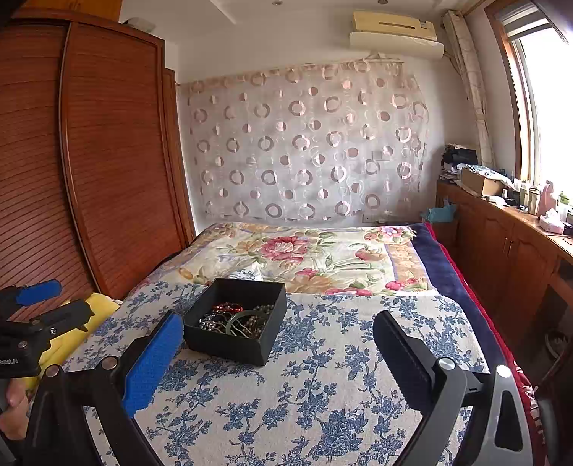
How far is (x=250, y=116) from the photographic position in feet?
6.562

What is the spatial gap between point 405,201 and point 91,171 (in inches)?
91.45

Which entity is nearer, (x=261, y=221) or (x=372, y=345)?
(x=372, y=345)

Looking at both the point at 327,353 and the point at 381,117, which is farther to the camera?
the point at 381,117

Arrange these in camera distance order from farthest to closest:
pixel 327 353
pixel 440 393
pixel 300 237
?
pixel 300 237
pixel 327 353
pixel 440 393

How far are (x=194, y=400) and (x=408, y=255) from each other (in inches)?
45.18

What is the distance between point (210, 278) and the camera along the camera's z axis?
3.421 feet

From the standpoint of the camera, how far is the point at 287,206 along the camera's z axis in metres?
2.260

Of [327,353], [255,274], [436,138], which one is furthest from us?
[436,138]

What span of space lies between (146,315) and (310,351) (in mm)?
325

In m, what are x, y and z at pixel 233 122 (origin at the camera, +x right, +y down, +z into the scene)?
(-0.494, -1.067, 2.040)

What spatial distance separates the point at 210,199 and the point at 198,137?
2.226 ft

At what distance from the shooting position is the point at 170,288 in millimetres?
479

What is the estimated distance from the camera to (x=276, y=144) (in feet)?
6.761

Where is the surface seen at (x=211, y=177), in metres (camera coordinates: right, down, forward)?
(-0.759, -0.573, 2.276)

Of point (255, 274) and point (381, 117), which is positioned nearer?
point (255, 274)

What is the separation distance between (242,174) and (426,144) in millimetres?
1793

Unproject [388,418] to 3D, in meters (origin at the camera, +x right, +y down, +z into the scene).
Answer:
(0.118, 0.203, 0.184)

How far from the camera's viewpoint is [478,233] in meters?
1.236

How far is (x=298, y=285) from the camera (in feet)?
3.061

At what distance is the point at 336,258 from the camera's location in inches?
45.62

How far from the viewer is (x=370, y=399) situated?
0.213 m

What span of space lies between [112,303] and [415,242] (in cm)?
145.7
